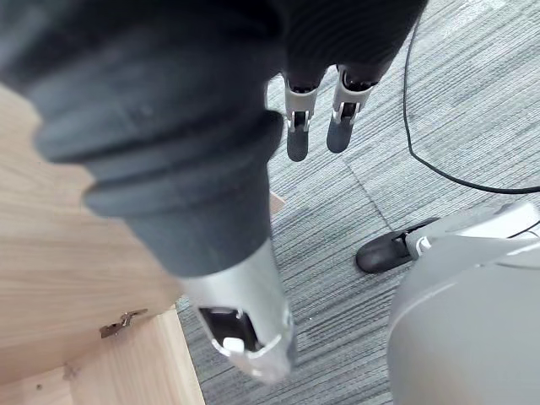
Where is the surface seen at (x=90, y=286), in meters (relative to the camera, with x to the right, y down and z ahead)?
(-0.257, 0.111, 0.385)

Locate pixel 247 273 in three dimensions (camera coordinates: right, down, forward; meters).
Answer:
(-0.005, 0.020, 0.085)

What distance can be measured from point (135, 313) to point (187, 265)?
588 millimetres

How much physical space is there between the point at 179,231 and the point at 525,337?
11.9cm

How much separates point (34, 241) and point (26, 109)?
0.500 feet

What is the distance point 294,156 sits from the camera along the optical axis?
0.193 meters

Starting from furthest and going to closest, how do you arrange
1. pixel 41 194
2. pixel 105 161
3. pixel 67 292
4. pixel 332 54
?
pixel 67 292
pixel 41 194
pixel 332 54
pixel 105 161

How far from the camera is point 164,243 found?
78 millimetres

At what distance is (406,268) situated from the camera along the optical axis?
531mm

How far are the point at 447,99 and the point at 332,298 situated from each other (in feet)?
1.650

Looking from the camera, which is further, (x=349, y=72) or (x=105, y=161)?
(x=349, y=72)

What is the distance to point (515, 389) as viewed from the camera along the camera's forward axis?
3.05 inches

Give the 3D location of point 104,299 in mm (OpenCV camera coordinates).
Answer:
(-269, 149, 439)

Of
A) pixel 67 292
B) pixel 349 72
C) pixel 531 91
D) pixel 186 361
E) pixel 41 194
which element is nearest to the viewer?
pixel 349 72

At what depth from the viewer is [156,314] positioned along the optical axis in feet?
2.145

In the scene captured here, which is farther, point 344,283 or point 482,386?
point 344,283

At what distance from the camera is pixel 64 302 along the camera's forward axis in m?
0.378

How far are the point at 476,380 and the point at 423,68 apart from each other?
0.691m

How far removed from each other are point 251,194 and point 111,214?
4.0 centimetres

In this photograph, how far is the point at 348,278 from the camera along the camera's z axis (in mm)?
566

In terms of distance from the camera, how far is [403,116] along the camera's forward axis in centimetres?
58.6

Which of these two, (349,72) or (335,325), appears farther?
(335,325)

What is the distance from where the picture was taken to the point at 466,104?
538 mm
